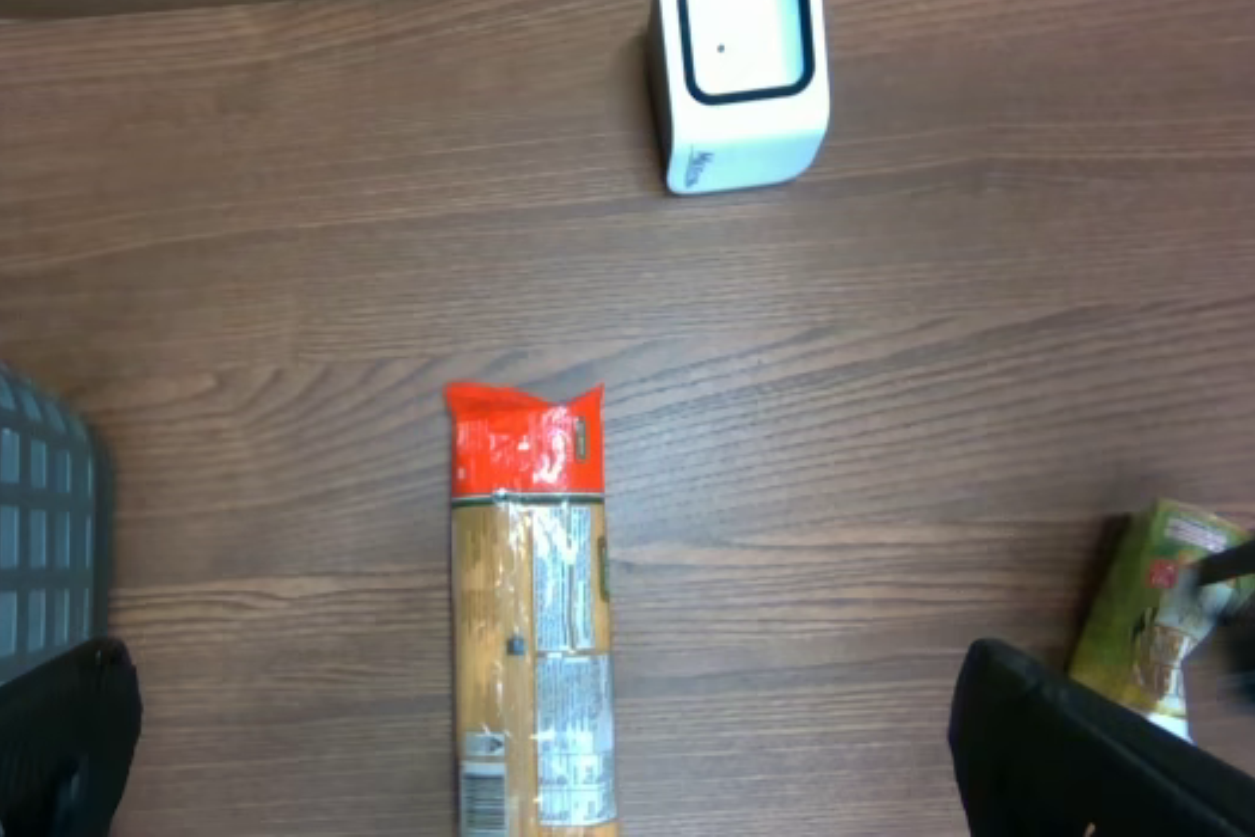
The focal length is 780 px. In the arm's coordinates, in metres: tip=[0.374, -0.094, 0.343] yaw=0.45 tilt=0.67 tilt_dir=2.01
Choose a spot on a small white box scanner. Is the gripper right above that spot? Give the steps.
Small white box scanner: pixel (737, 25)
Spot straight below the gripper: (525, 605)
Gap right in the picture ≈ 0.113 m
Gap up in the picture ≈ 0.312 m
Picture right, in the arm's axes = (cos(yaw), sin(yaw)) = (cos(0.45), sin(0.45)) = (0.900, 0.435)
Picture up, in the arm's axes = (-sin(yaw), cos(yaw)) = (-0.435, 0.900)
Move = gap right × picture right + gap up × picture up = 0.113 × (0.900, 0.435) + 0.312 × (-0.435, 0.900) = (-0.034, 0.330) m
Target = tip + move = (0.374, -0.094) + (-0.034, 0.330) = (0.340, 0.236) m
Distance to move = √((-0.034)² + 0.330²) = 0.332 m
Lined up (within 0.02 m)? 0.332 ≥ 0.02, so no
